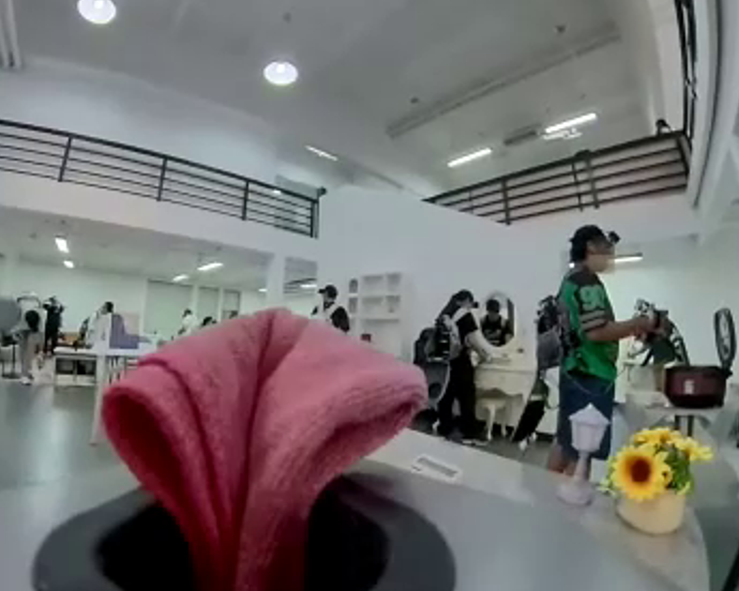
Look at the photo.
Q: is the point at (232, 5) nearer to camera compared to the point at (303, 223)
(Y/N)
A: Y
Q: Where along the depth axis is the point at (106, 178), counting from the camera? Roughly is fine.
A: approximately 3.5 m
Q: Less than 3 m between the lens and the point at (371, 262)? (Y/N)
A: N
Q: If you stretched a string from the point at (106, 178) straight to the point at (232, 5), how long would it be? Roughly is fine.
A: approximately 3.3 m
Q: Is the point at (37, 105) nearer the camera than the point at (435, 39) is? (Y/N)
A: Y
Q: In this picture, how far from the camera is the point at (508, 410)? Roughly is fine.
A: approximately 3.6 m
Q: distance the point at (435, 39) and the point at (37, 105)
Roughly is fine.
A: approximately 6.6 m
